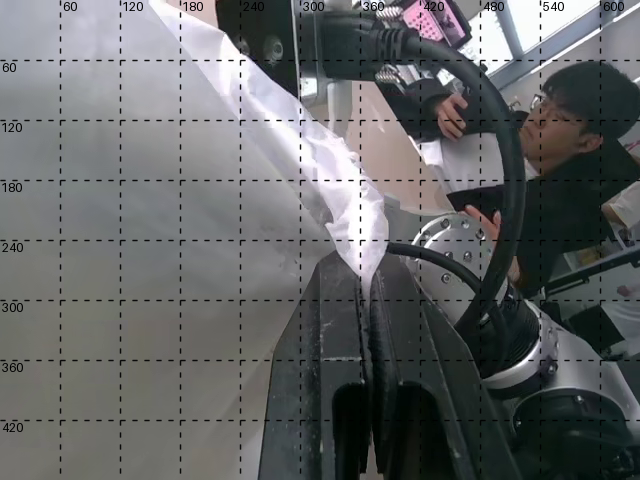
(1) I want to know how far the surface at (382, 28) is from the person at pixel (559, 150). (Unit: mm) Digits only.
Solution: 984
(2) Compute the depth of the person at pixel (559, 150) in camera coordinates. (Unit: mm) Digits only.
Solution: 932
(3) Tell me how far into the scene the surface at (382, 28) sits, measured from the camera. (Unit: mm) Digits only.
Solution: 128
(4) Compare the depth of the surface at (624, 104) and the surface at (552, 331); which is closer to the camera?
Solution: surface at (552, 331)
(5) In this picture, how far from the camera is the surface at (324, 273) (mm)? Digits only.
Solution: 77
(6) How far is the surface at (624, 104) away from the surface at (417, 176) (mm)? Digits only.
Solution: 583
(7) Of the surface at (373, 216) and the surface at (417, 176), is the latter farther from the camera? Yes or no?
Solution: yes
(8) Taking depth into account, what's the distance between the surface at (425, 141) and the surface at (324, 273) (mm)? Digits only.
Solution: 902
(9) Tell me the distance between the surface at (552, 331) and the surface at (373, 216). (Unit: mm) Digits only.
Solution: 198
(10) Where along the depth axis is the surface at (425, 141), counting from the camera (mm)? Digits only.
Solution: 913
